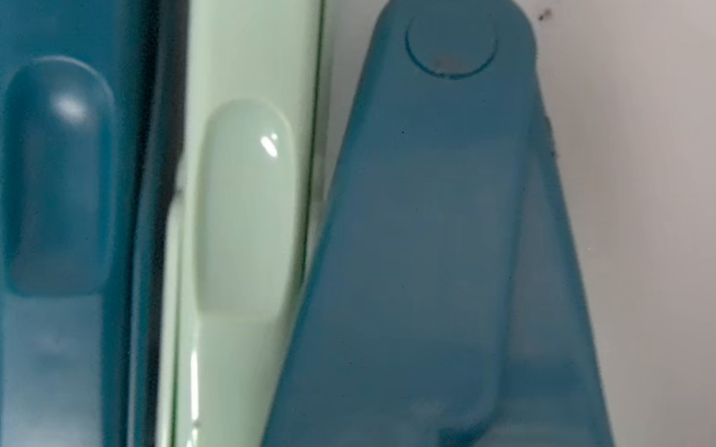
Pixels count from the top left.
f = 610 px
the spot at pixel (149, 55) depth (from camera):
0.104 metres
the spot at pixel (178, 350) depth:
0.113 metres
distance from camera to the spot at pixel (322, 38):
0.106 metres
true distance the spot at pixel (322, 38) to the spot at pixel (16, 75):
0.047 metres
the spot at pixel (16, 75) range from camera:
0.098 metres
